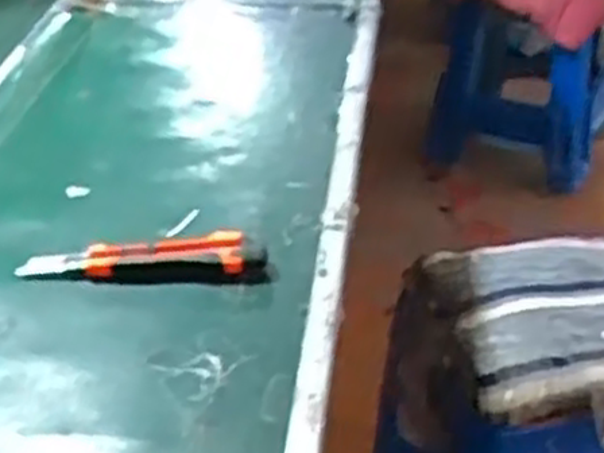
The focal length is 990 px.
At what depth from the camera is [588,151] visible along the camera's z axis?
7.492 ft

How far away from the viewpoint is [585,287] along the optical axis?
1.075 m

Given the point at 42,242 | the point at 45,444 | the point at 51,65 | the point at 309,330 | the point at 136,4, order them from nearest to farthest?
the point at 45,444 < the point at 309,330 < the point at 42,242 < the point at 51,65 < the point at 136,4

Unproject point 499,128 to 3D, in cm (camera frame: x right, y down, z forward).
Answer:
(44.8, -22.1, 221.1)

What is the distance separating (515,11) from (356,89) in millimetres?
1261

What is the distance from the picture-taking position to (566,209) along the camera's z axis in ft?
7.738

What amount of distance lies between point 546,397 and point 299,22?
0.559m

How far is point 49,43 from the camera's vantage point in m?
1.187

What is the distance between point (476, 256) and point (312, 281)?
380 millimetres

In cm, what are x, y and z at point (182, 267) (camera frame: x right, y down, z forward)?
(-9.4, 3.2, 78.2)

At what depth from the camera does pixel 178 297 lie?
766mm

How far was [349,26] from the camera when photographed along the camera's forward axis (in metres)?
1.232

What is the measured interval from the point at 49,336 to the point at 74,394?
0.076 m

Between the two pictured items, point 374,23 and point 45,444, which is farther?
point 374,23

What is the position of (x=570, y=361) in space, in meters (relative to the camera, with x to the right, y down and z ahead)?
(0.264, 0.133, 0.966)

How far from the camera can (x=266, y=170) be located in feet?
3.072

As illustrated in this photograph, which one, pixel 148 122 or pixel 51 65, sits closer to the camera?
pixel 148 122

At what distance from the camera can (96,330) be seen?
2.450 feet

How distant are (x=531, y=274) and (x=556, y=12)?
126.8cm

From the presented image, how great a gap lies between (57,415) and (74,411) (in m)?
0.011

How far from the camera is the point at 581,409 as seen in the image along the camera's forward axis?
952 mm

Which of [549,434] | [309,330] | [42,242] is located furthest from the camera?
[549,434]

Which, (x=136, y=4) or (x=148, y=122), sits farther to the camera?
(x=136, y=4)
